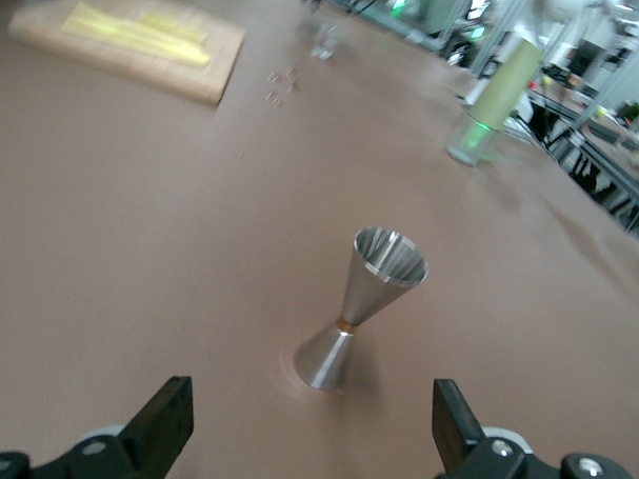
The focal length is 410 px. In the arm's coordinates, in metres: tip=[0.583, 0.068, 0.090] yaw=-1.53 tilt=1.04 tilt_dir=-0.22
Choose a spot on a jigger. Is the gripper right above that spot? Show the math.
Jigger: at (359, 305)
Spot straight below the gripper: (251, 477)
Offset right in the picture: about 0.037 m
Offset up in the picture: about 0.079 m
Picture right, in the arm's axes = (cos(yaw), sin(yaw)) = (cos(-1.53), sin(-1.53)) = (0.041, -0.999)
Picture up, in the arm's axes = (-sin(yaw), cos(yaw)) = (0.999, 0.041)
Move = offset right * picture right + offset up * picture up = 0.037 * (0.041, -0.999) + 0.079 * (0.999, 0.041) = (0.080, -0.034) m
Goal = tip + move = (0.583, 0.068) + (0.080, -0.034) = (0.663, 0.034) m
Length of the move = sqrt(0.080^2 + (-0.034)^2) = 0.087 m
Lined up (within 0.02 m)? 0.087 >= 0.02, so no
